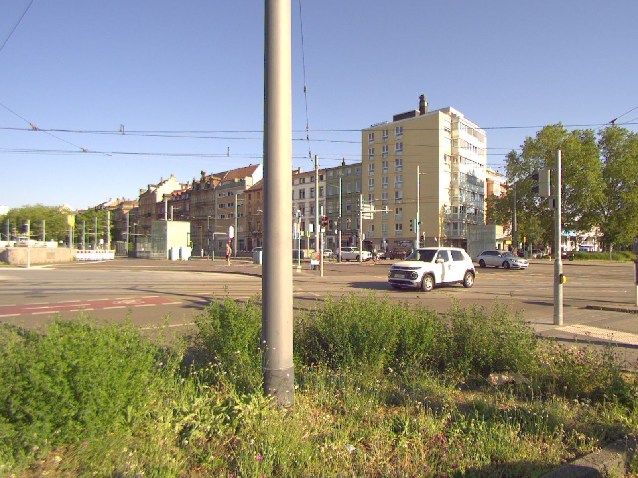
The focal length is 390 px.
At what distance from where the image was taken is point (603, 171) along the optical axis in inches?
2174

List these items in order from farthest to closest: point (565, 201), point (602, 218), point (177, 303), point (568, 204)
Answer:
point (568, 204) > point (565, 201) > point (602, 218) > point (177, 303)

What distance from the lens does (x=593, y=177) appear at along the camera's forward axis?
55.3 meters

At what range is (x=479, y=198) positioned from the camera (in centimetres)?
7191

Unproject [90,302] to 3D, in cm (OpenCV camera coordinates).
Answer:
(-589, 157, 1041)

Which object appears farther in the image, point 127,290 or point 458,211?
point 458,211

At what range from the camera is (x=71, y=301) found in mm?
10522

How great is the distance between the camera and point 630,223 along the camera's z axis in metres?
55.2

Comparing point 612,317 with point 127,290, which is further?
point 127,290

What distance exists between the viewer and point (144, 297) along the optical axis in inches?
443

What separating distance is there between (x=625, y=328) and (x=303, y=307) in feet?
21.8

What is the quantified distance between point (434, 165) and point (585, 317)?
57221mm

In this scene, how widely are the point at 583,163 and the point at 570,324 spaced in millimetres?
54588

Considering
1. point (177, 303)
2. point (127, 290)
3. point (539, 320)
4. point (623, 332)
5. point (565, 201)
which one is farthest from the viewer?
point (565, 201)

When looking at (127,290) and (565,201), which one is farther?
(565,201)

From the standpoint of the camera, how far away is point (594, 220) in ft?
188

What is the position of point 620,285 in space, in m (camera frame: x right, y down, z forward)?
(11.78, 1.74, 14.79)

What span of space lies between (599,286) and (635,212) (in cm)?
5279

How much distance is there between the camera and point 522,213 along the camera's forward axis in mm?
58020

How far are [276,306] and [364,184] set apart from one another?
6426 cm

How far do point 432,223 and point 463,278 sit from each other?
48898 millimetres

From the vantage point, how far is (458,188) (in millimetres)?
65517

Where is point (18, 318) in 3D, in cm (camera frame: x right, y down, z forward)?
(-600, 154, 814)
